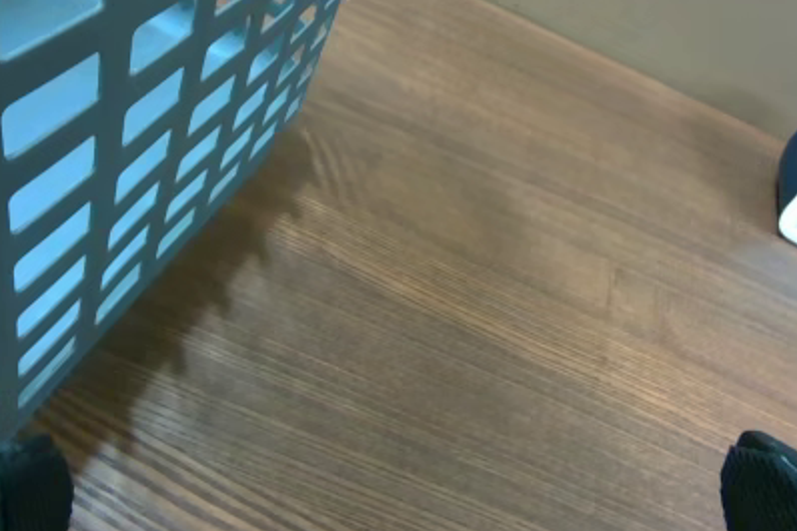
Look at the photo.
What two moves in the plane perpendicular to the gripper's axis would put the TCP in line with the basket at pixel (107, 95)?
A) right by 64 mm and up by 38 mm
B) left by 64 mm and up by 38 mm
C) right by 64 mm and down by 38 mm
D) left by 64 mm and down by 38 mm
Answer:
B
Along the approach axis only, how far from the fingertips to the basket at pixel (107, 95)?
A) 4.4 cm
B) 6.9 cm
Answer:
B
